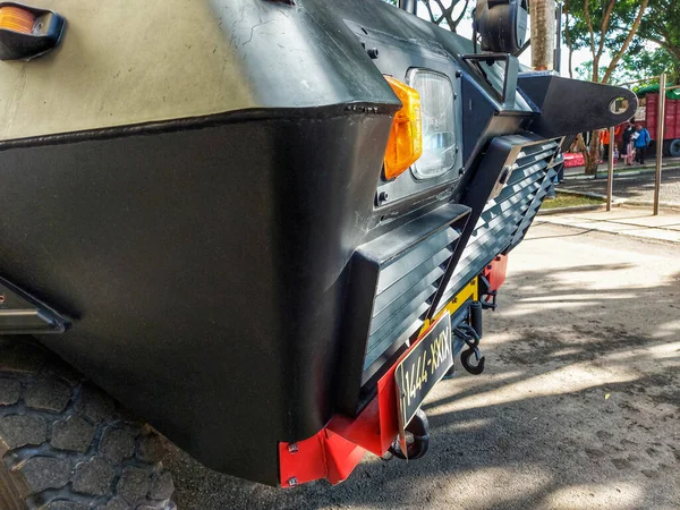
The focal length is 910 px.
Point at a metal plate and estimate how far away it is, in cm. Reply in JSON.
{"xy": [423, 370], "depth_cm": 196.2}
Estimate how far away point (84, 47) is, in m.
1.431
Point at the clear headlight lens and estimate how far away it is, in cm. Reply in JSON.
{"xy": [434, 122], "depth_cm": 194.0}
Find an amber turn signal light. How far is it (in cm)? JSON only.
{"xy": [404, 132], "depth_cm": 159.9}
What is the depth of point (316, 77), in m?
1.364
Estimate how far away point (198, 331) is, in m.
1.550
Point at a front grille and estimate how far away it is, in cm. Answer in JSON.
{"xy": [507, 213], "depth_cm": 265.0}
